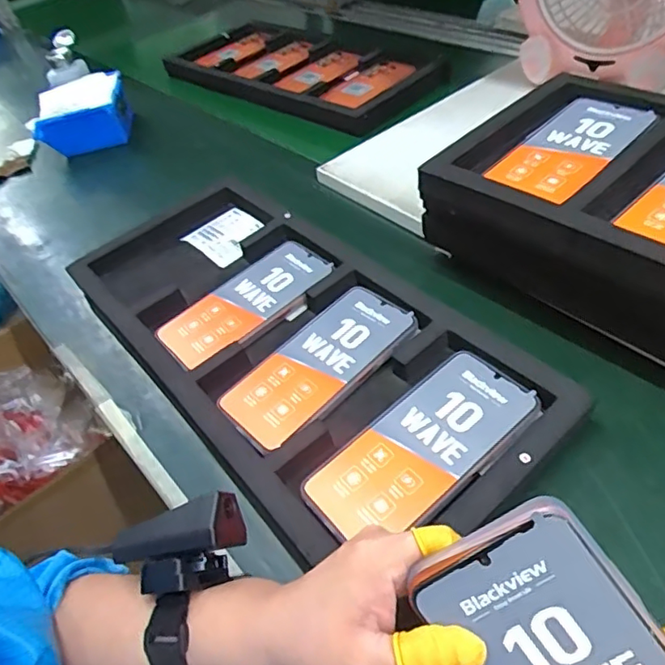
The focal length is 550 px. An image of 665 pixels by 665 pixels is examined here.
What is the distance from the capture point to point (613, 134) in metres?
0.47

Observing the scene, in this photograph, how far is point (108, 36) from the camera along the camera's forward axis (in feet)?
4.13

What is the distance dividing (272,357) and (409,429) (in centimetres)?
13.8

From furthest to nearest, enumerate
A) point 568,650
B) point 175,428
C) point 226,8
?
point 226,8, point 175,428, point 568,650

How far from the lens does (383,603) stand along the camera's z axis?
0.801ft

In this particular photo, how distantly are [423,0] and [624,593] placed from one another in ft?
4.42

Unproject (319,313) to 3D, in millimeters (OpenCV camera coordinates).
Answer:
(-11, -17, 502)

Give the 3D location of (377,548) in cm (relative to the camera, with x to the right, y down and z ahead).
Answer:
(2.1, 9.9, 25.1)

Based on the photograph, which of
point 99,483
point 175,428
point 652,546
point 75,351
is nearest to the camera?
point 652,546

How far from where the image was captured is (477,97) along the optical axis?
2.508ft

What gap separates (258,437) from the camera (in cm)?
42.1

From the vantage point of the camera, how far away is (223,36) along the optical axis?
1059 mm

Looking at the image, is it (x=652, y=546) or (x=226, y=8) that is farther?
(x=226, y=8)

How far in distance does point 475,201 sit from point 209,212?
0.33m

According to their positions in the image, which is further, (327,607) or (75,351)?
(75,351)

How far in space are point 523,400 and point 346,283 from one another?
0.20 meters

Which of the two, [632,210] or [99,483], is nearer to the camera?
[632,210]

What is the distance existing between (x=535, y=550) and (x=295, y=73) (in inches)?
34.95

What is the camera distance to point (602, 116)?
1.625 ft

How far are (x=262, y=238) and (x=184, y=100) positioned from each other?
0.52m

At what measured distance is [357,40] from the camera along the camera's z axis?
1054mm

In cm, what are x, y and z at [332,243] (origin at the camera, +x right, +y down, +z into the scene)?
(0.0, -9.3, 57.0)

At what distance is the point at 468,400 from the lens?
409 millimetres
